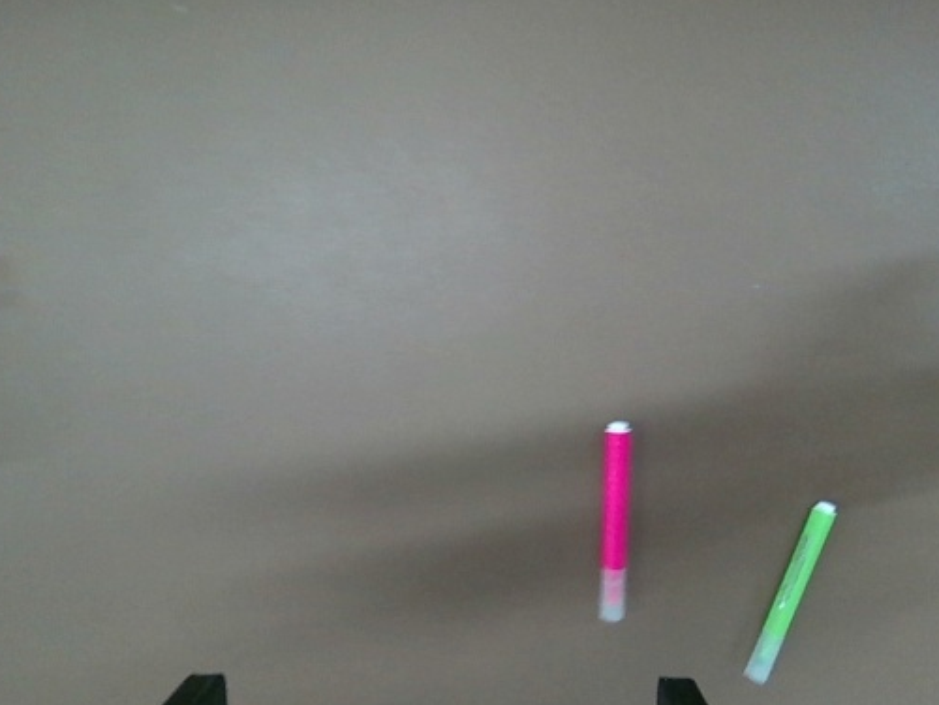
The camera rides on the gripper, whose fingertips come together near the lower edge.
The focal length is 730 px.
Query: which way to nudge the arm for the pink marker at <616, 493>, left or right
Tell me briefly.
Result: Right for the pink marker at <616, 493>.
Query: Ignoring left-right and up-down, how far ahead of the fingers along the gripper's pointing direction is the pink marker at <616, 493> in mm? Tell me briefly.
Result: 312 millimetres or so.
